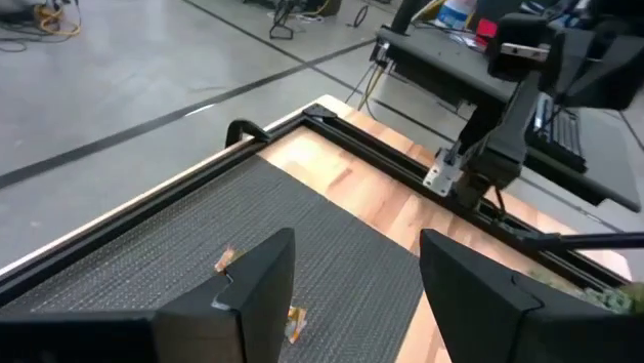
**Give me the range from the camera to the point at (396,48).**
93.2 centimetres

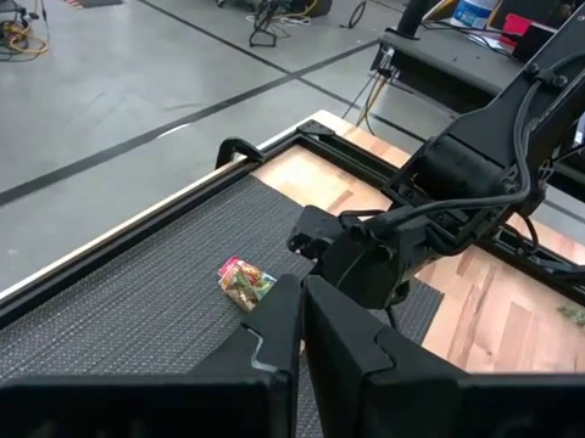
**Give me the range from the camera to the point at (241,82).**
289.4 centimetres

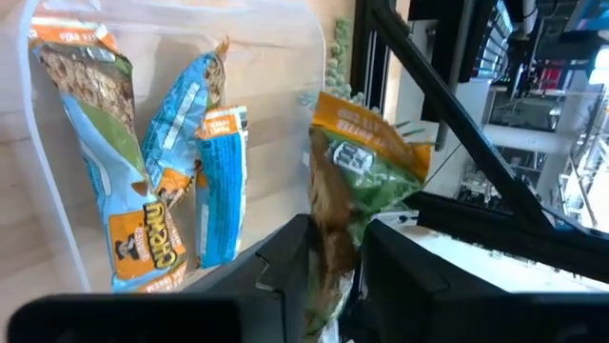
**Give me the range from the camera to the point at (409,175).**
9.6 centimetres

